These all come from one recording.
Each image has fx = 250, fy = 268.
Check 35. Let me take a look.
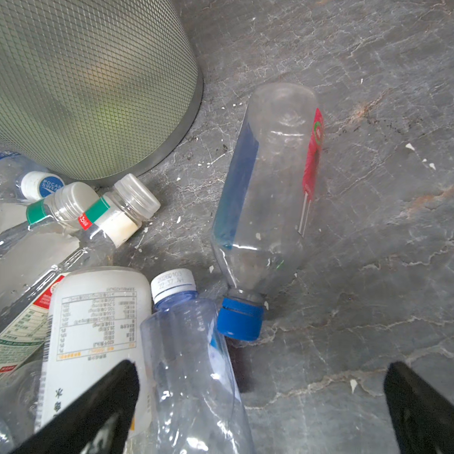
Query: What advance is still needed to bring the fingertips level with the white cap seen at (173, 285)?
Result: approx. 8.8 cm
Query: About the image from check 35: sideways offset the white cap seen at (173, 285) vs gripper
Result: left by 6.3 cm
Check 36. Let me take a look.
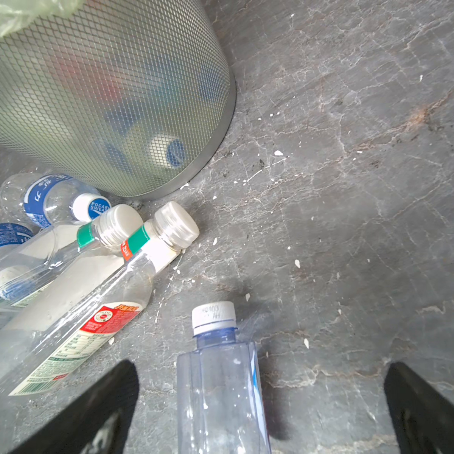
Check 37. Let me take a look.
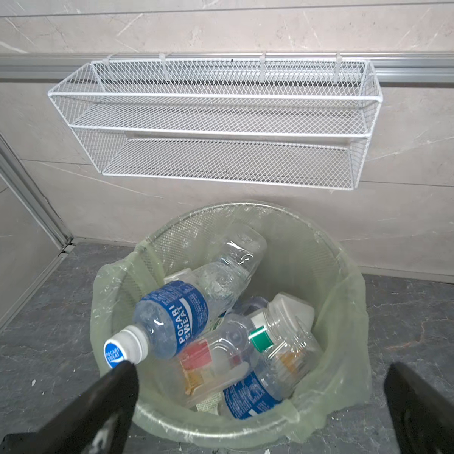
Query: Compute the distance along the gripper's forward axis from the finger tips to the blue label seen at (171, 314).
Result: approx. 11.9 cm
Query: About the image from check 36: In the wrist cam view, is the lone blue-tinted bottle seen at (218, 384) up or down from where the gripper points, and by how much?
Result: down by 6.3 cm
